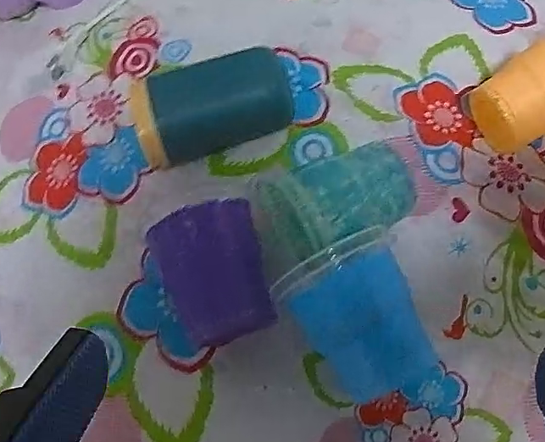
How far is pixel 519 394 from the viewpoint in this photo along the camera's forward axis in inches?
11.09

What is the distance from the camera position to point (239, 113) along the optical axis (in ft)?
1.136

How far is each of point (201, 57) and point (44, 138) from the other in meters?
0.150

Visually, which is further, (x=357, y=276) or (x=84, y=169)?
(x=84, y=169)

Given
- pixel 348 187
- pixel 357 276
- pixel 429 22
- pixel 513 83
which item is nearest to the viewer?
pixel 357 276

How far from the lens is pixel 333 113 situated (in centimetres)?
38.2

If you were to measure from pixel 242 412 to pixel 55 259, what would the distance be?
0.567 ft

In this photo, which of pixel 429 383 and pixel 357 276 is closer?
pixel 357 276

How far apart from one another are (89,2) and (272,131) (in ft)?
0.872

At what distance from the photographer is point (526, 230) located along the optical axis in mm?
326

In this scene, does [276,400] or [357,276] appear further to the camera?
[276,400]

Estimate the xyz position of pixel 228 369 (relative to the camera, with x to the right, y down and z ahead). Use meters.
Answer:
(-0.028, 0.092, 0.312)

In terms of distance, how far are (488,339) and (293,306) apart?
128mm

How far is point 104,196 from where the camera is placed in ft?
1.227

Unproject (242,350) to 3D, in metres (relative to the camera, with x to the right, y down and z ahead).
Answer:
(-0.019, 0.080, 0.316)

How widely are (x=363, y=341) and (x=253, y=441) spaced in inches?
3.88

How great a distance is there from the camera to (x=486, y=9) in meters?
0.416

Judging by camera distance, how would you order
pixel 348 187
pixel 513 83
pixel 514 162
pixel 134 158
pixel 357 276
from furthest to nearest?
pixel 134 158 → pixel 514 162 → pixel 513 83 → pixel 348 187 → pixel 357 276

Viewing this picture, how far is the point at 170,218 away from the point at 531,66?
0.256m

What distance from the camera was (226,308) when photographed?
279 mm

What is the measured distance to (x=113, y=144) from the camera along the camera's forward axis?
1.291ft

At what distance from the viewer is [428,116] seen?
1.223ft

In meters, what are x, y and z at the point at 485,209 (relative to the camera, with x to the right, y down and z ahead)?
(0.145, -0.006, 0.336)
